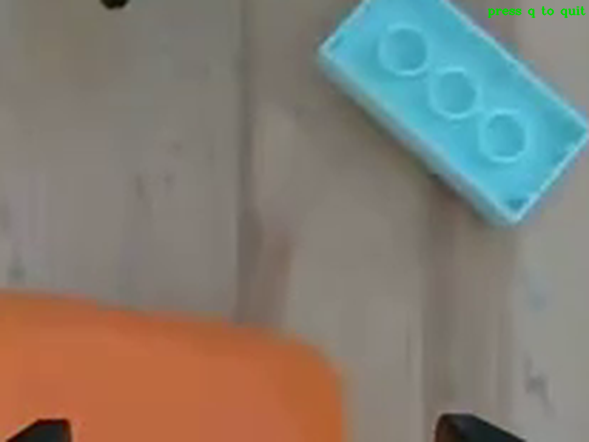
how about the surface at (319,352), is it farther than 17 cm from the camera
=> Yes.
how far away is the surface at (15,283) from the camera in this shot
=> 22.3 cm.
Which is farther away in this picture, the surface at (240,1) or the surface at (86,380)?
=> The surface at (240,1).
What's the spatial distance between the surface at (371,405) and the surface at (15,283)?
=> 9.4 cm.
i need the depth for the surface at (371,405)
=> 23.3 cm.
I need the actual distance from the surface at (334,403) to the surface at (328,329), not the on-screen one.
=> 7.3 cm.
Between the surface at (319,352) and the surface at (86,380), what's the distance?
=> 9.7 cm.
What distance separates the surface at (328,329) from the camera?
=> 23.4 cm.
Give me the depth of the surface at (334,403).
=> 16.1 cm.
